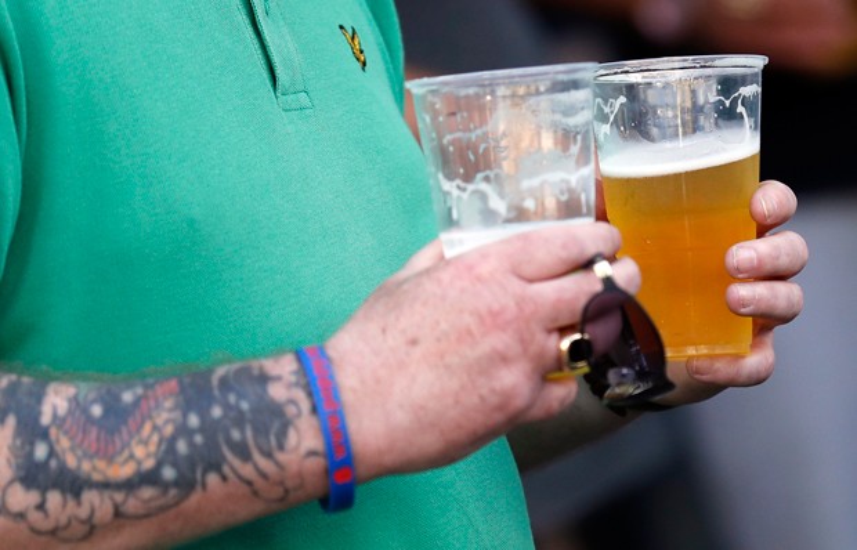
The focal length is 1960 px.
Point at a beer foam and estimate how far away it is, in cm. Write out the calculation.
Location: (673, 158)
Opposite edges: (600, 166), (758, 148)
Span in the image = sqrt((758 - 600)^2 + (166 - 148)^2) = 159 px
Actual span: about 8.1 cm
Depth = focal length * actual span / span in the image = 1960 * 8.1 / 159 = 99.8 cm
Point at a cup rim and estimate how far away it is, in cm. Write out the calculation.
Location: (501, 76)
Opposite edges: (405, 86), (597, 65)
Span in the image = sqrt((597 - 405)^2 + (86 - 65)^2) = 193 px
Actual span: about 8.7 cm
Depth = focal length * actual span / span in the image = 1960 * 8.7 / 193 = 88.4 cm
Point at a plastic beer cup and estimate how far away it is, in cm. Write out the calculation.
Location: (682, 185)
Opposite edges: (673, 58), (695, 354)
Span in the image = sqrt((695 - 673)^2 + (354 - 58)^2) = 297 px
Actual span: about 15.3 cm
Depth = focal length * actual span / span in the image = 1960 * 15.3 / 297 = 101.0 cm
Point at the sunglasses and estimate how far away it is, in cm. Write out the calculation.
Location: (617, 347)
Opposite edges: (589, 261), (637, 406)
Span in the image = sqrt((637 - 589)^2 + (406 - 261)^2) = 153 px
Actual span: about 6.9 cm
Depth = focal length * actual span / span in the image = 1960 * 6.9 / 153 = 88.4 cm
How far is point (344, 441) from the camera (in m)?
0.899
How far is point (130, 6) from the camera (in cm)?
100.6
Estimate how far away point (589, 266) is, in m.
0.890
